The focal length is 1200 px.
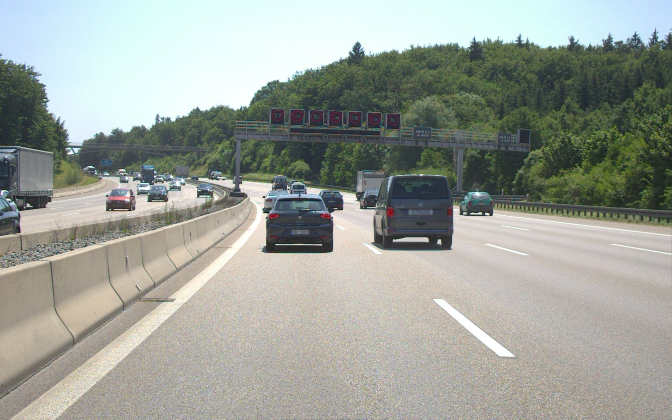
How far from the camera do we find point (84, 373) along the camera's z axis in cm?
990

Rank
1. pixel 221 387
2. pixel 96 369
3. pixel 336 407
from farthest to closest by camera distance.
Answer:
1. pixel 96 369
2. pixel 221 387
3. pixel 336 407

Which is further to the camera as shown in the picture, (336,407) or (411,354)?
(411,354)

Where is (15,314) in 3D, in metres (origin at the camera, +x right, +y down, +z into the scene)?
(-2.56, 0.87, 9.65)

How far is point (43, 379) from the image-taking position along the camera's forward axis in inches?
376

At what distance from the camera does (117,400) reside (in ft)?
28.0

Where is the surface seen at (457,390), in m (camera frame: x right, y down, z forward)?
(0.95, 1.41, 9.18)

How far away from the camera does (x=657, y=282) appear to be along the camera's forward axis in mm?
20040

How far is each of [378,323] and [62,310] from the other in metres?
3.97

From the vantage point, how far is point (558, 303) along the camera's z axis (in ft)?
53.5

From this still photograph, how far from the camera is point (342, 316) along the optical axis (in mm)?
14531

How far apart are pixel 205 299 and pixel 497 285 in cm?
522

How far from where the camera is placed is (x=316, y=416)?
8.08m

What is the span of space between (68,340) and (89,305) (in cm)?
180

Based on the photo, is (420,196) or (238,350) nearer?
(238,350)

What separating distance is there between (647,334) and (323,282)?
7661mm

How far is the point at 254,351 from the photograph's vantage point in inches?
446

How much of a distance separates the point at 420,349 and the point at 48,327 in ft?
11.5

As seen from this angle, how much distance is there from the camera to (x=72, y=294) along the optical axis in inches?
472

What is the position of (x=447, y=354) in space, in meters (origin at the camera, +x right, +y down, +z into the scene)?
(1.06, 1.38, 11.24)

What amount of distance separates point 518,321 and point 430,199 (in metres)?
16.3

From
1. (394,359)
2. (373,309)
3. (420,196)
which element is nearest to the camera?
(394,359)
